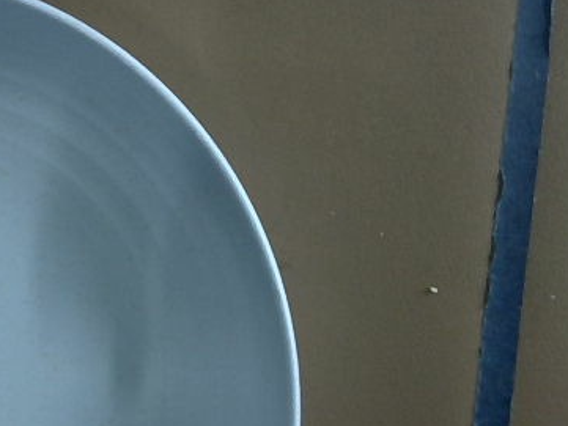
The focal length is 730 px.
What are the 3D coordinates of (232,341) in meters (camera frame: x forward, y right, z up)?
(0.201, -0.014, -0.035)

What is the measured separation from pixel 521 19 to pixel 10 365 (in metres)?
0.178

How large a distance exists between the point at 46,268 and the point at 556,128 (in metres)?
0.151

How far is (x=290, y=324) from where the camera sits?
19.2cm

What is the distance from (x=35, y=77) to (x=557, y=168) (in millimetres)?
149

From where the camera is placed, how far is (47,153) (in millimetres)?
206

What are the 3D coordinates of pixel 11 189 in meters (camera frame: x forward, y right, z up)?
(0.208, -0.080, 0.007)

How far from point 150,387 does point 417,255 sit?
0.281 feet

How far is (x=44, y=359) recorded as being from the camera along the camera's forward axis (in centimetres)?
21.1

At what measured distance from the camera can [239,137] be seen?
0.211m

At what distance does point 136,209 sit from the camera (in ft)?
0.670

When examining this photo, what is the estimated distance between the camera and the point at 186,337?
0.206m

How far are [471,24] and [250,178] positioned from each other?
76 mm

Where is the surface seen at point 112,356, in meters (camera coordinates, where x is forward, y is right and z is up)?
(0.211, -0.050, -0.042)

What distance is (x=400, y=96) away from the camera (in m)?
0.211

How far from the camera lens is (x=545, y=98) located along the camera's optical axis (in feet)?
0.691

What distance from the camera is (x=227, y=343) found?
0.660ft

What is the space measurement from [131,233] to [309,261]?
52 mm
